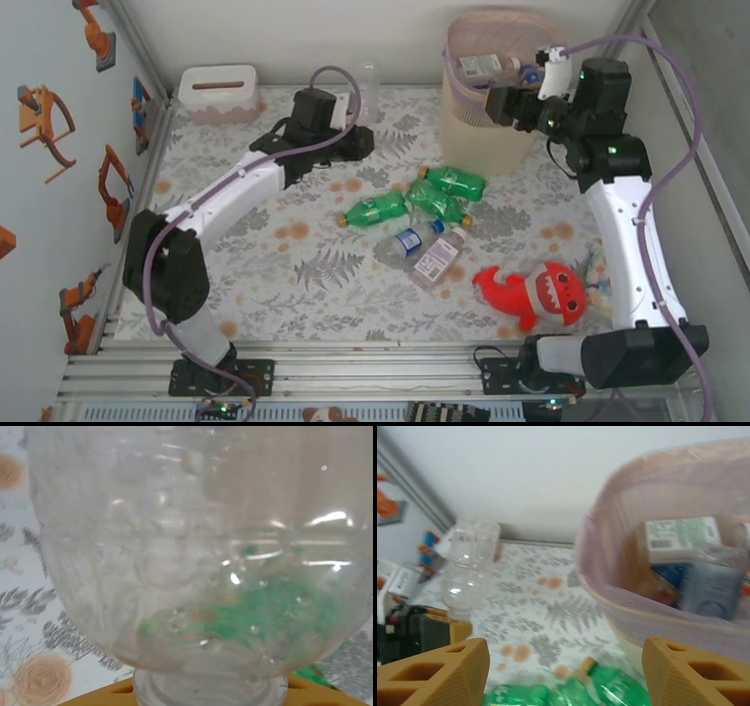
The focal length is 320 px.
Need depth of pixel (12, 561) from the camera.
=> 28.2 cm
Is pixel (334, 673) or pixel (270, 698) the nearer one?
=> pixel (270, 698)
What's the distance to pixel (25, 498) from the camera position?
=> 30.6 cm
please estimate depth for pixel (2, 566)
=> 27.8 cm
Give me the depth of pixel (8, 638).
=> 26.1 cm
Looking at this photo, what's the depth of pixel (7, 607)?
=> 26.8 cm
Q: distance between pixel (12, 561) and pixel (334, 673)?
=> 36.6 cm
